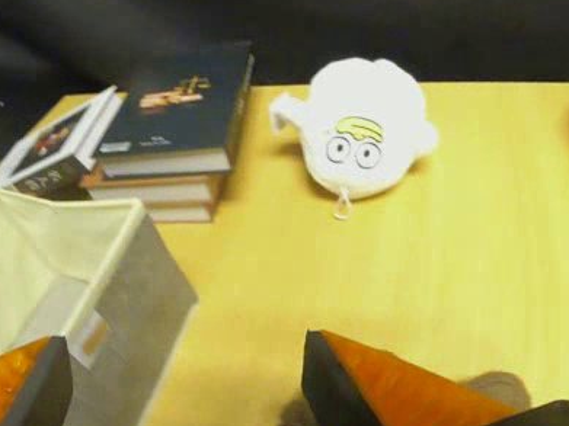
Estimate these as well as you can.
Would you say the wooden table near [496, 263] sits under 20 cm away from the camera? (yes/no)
No
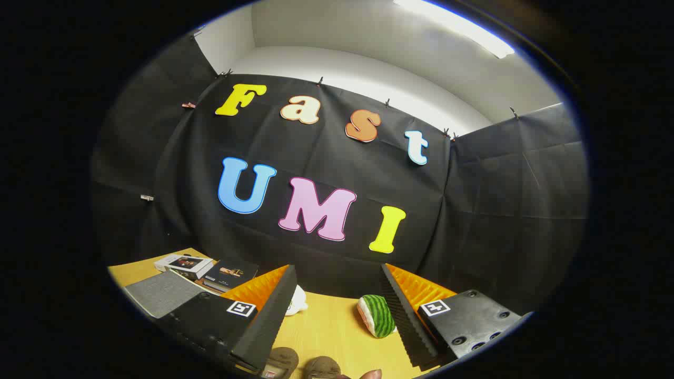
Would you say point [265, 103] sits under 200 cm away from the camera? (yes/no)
Yes
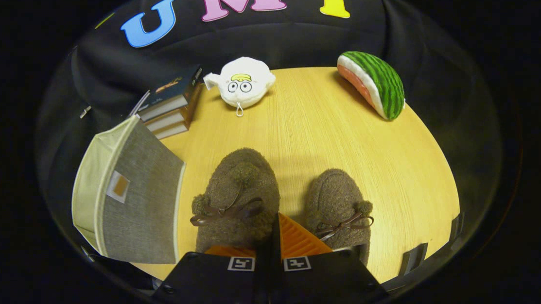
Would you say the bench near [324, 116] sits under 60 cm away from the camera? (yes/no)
Yes
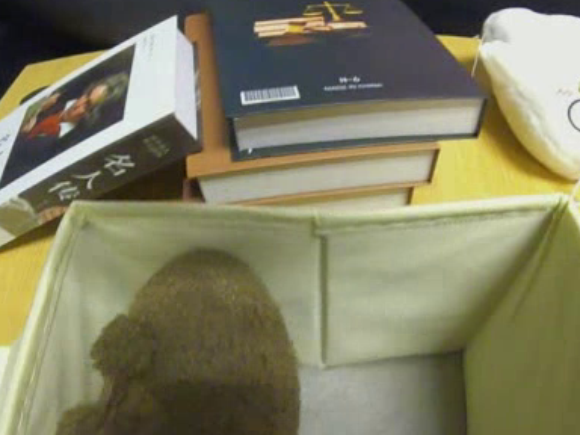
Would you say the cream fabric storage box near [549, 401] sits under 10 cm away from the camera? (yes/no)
No
